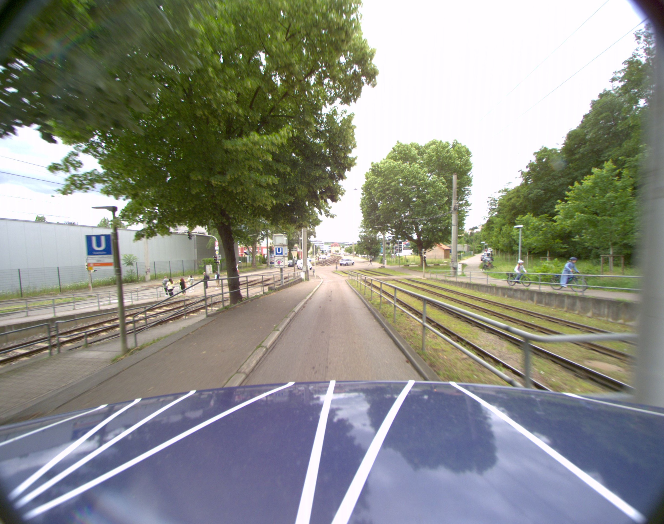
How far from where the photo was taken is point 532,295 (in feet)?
39.0

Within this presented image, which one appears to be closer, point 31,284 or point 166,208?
point 166,208

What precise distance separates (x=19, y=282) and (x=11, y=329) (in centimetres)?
1916

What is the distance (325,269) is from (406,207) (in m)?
17.8

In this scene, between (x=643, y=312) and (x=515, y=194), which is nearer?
(x=643, y=312)

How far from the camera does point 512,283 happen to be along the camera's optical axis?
14.4 meters

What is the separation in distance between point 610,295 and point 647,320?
12.6 ft

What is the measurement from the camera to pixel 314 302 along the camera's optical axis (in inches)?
405

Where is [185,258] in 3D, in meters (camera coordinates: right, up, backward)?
(-26.34, 1.19, -41.68)

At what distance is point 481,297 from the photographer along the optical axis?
14639 mm

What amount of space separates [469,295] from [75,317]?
2287 centimetres

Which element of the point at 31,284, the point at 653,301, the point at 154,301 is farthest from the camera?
the point at 31,284

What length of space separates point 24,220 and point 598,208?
45.8 meters

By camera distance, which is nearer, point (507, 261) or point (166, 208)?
point (166, 208)

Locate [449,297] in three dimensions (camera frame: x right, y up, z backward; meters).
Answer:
(7.46, -2.14, -14.98)

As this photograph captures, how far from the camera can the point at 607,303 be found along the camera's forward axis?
8.63 meters

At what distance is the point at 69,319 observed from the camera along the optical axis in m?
12.0

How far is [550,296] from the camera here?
10848mm

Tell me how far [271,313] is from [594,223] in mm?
19651

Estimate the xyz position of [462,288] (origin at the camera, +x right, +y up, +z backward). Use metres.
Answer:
(10.19, -1.87, -18.42)

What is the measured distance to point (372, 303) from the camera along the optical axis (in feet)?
30.7

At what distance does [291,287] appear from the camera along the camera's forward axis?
56.2 feet

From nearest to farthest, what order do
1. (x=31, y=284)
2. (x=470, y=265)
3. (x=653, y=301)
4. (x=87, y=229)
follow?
(x=653, y=301)
(x=31, y=284)
(x=87, y=229)
(x=470, y=265)
